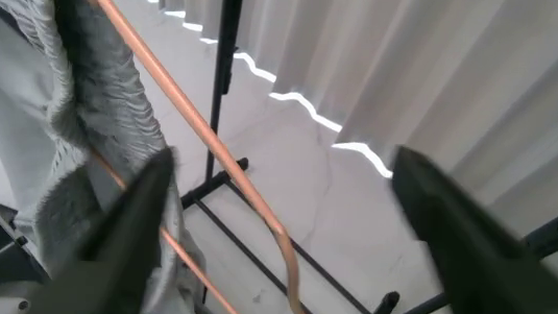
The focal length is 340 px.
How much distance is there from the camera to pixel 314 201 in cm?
129.6

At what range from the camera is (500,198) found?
1.191 meters

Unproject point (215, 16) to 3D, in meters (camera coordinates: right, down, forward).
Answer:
(-0.324, -0.708, 1.692)

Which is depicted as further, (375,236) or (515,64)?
(375,236)

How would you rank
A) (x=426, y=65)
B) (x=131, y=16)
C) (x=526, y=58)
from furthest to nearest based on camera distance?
1. (x=131, y=16)
2. (x=426, y=65)
3. (x=526, y=58)

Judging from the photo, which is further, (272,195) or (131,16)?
(131,16)

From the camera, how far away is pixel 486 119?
1.108 m

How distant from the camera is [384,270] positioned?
1.167 m

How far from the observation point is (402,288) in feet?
3.737

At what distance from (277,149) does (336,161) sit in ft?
0.829

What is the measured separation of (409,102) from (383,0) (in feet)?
1.204

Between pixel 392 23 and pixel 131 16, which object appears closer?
pixel 392 23

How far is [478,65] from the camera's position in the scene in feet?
3.468

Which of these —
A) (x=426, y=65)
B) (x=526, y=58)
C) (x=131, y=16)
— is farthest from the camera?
(x=131, y=16)

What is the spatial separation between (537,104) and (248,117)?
3.343ft

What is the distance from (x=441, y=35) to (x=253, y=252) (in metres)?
0.918

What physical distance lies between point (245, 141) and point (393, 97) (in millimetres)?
609

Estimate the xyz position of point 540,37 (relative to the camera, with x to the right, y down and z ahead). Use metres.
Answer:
(0.684, -0.314, 0.925)

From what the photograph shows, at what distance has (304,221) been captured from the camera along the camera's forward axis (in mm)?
1232

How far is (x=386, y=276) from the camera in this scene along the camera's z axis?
1154 millimetres

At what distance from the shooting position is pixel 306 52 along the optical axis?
4.896 feet

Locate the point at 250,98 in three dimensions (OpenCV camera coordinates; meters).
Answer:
(-0.137, -0.274, 1.597)

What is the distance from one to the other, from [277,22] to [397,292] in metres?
1.172
